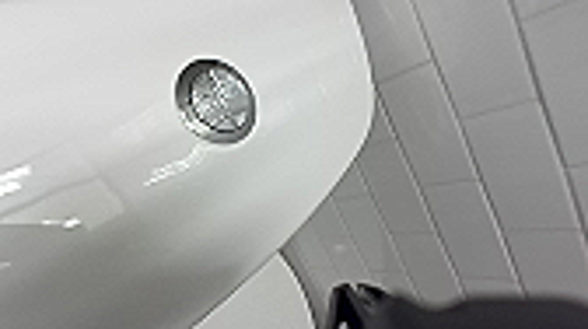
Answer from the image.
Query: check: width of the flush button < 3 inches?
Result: yep
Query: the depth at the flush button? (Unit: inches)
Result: 8.0
